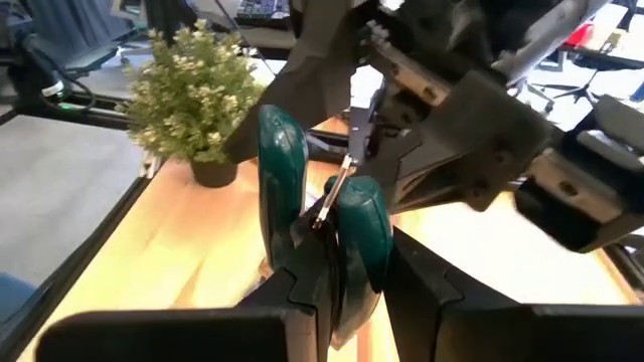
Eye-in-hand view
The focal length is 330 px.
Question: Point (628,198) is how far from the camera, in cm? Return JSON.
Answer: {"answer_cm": 11}

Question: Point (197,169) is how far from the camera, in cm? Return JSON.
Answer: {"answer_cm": 48}

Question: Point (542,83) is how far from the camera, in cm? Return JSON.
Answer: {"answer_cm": 325}

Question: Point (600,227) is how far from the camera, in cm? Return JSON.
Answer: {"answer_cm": 13}

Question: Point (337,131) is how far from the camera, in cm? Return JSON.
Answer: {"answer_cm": 67}

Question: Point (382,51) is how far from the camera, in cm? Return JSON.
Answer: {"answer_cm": 14}

